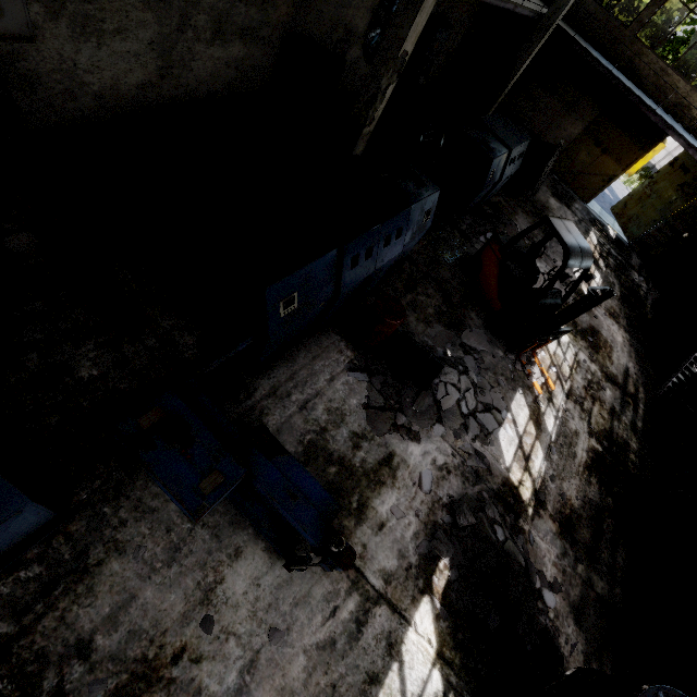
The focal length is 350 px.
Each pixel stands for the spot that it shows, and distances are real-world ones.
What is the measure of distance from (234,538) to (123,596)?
1.19 m

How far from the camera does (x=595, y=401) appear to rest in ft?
30.3

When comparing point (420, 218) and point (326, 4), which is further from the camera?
point (326, 4)

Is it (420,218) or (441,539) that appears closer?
(441,539)

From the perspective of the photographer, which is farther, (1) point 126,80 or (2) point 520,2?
(2) point 520,2

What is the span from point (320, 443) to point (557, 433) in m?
5.78

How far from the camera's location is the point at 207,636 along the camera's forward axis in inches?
150

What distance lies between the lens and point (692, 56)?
89.7 ft

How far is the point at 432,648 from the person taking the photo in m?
4.70

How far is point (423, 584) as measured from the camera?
16.6 feet

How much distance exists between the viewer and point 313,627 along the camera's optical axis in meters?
4.25

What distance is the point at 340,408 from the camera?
19.2ft

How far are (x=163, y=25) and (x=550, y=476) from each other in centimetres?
1125

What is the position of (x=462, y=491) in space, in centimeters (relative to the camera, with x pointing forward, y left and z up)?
(611, -199, -251)

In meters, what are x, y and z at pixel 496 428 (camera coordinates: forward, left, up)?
(7.20, -3.05, -1.65)

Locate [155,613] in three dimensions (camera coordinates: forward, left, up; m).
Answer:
(3.72, 2.06, -2.83)

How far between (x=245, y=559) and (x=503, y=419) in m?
5.64

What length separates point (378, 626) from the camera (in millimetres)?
4551

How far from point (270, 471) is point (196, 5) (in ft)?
27.1

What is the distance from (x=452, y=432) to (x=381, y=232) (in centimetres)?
391

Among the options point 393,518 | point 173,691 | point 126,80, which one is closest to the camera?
point 173,691

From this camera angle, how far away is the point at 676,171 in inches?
632

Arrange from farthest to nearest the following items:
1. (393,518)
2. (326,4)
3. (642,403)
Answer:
(642,403) → (326,4) → (393,518)
